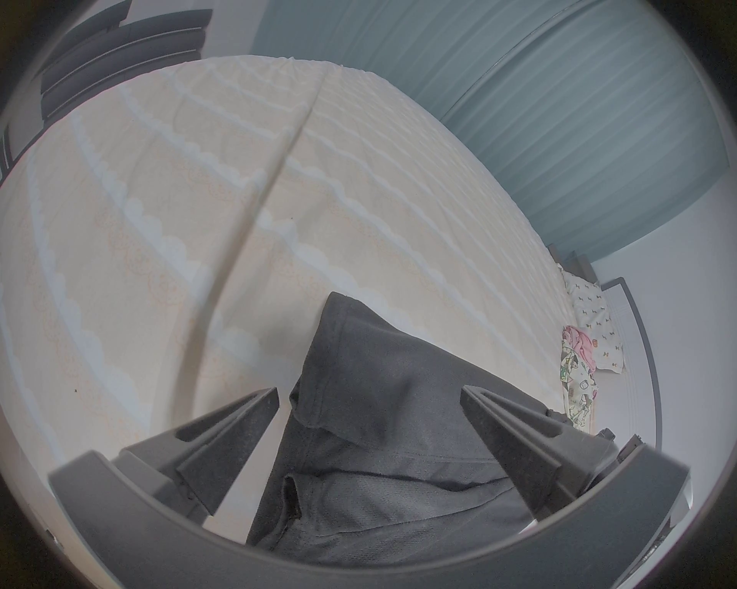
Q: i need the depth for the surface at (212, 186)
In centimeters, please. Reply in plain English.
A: The estimated depth of the surface at (212, 186) from the camera is 11.9 cm.
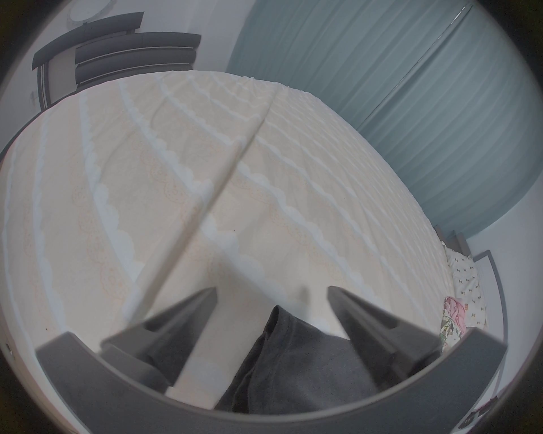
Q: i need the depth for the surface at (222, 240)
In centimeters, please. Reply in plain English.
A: The estimated depth of the surface at (222, 240) from the camera is 11.4 cm.
